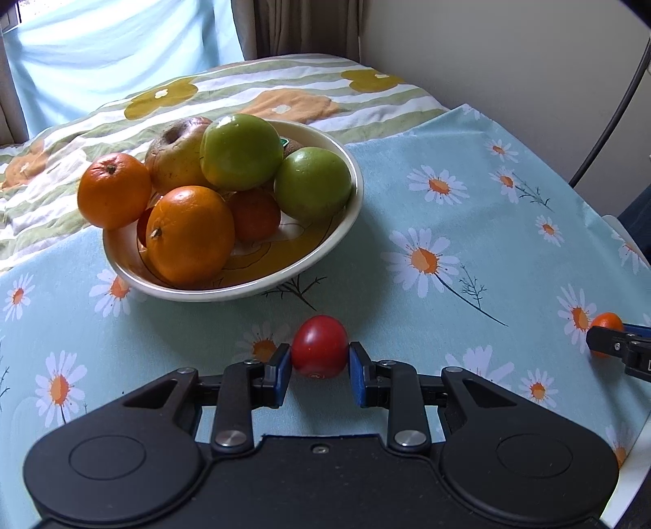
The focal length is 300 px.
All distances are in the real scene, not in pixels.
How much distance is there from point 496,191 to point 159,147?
0.316 m

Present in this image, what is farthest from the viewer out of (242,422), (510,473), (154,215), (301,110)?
(301,110)

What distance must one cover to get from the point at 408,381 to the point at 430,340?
0.096 m

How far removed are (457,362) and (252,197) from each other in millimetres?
170

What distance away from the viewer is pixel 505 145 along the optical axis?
32.6 cm

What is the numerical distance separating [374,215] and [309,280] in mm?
82

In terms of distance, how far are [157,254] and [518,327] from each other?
24.5 cm

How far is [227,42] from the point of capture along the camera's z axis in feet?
3.498

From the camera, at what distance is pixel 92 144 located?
0.641 m

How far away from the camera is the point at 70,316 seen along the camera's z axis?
180 mm

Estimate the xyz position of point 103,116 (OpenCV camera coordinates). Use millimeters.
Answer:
(-741, -567, 720)

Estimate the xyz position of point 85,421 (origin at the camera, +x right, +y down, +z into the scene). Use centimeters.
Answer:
(-6.1, 3.6, 5.5)

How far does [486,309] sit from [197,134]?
0.245m

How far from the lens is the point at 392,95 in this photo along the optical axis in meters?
0.733

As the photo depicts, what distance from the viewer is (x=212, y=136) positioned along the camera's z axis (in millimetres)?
161

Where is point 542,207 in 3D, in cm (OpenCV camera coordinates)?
(24.6, -8.2, 26.2)

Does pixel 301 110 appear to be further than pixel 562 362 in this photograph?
Yes

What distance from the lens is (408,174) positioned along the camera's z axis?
0.893 ft

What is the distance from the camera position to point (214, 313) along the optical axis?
0.187 metres

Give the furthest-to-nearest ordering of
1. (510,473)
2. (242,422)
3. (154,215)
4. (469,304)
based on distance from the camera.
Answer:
(469,304) → (154,215) → (242,422) → (510,473)

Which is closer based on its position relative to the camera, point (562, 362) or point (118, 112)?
point (562, 362)

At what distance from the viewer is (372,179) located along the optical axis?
10.45 inches

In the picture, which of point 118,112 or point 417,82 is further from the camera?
point 417,82
